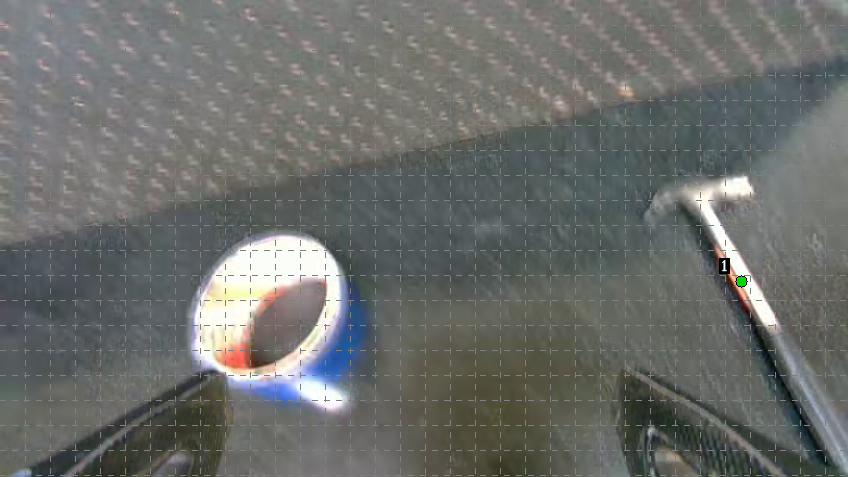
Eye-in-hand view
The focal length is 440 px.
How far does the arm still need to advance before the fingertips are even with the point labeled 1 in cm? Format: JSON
{"answer_cm": 14.0}
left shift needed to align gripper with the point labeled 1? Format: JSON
{"answer": false}
